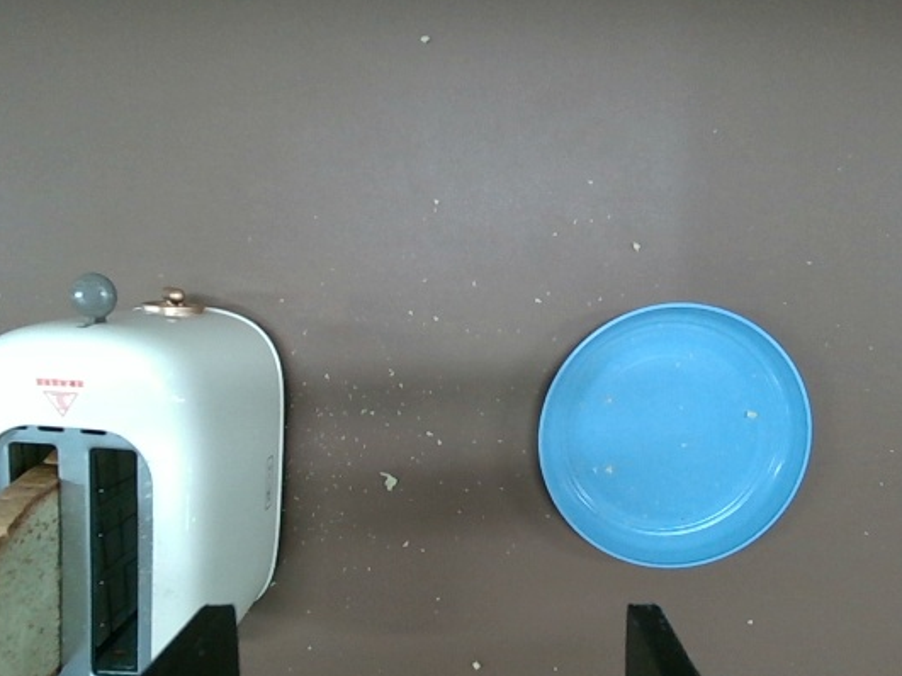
Any idea how wide the plate is, in cm? Use a full sentence.
=> The estimated width of the plate is 19.9 cm.
distance from camera to the toaster, in cm? Use a full sentence.
=> The camera is separated from the toaster by 33.2 cm.
